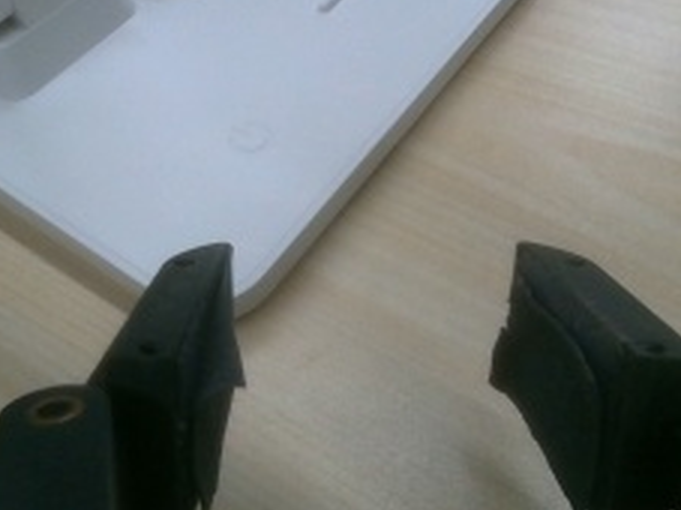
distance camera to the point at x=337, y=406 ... 13 cm
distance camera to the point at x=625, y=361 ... 7 cm
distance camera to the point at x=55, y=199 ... 15 cm
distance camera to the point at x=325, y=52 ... 17 cm
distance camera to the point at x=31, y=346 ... 14 cm
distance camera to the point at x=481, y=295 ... 14 cm
